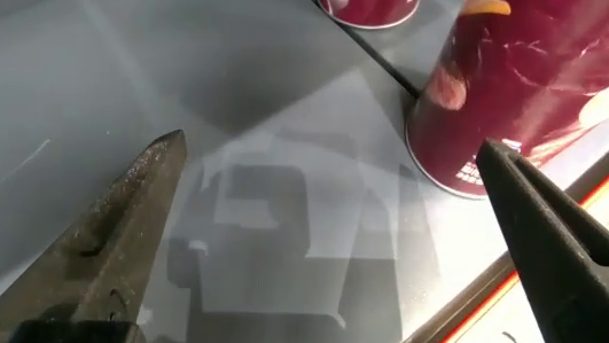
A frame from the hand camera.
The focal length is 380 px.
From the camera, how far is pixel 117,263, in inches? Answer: 3.2
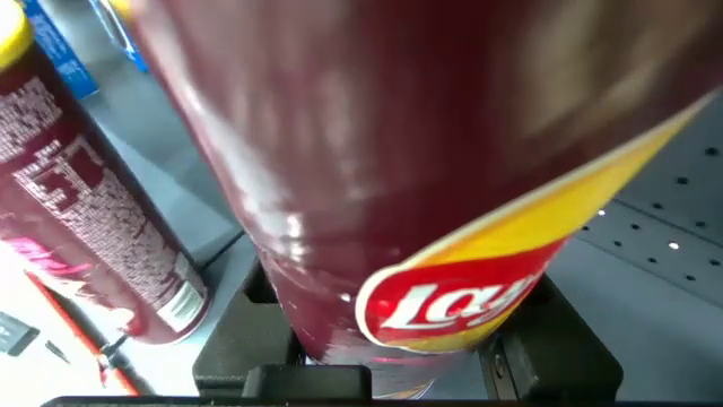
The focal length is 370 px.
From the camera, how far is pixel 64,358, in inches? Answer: 11.0
